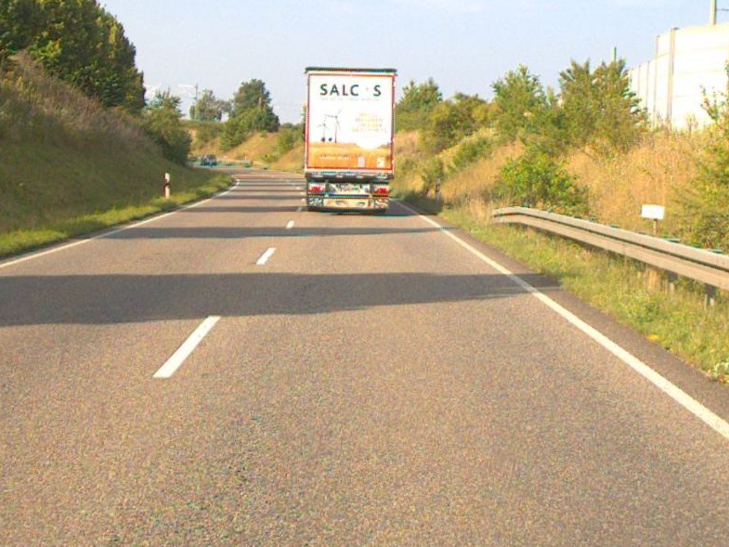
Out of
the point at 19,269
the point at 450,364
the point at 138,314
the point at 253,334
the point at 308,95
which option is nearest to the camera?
the point at 450,364

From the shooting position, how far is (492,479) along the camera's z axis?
24.2 feet

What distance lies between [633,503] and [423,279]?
1265 centimetres

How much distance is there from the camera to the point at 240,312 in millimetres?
14998

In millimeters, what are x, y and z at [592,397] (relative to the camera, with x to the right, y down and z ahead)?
(1510, 782, 9960)

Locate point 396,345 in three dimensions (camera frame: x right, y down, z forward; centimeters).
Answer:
(26, 57, 1261)

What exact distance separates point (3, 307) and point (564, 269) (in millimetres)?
7878

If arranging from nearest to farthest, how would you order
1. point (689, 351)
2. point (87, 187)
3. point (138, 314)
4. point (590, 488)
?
point (590, 488) < point (689, 351) < point (138, 314) < point (87, 187)

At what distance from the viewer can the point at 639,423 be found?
898cm

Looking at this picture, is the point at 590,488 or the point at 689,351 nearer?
the point at 590,488

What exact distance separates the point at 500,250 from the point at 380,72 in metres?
16.4

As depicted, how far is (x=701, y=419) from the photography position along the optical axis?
9.13 metres

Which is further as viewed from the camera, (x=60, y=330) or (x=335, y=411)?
(x=60, y=330)

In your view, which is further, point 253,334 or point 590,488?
point 253,334

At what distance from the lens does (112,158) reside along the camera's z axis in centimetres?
6871

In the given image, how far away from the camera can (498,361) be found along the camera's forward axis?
11.7 m

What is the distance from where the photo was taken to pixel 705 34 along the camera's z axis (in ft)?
219

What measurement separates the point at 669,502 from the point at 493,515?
909mm

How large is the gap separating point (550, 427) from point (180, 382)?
2778 millimetres

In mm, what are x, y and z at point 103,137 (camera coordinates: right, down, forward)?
(-12163, -6017, 69963)

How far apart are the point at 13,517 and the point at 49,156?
46564 mm

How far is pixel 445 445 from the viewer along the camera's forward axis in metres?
8.19

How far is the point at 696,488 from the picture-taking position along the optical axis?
7.24 metres
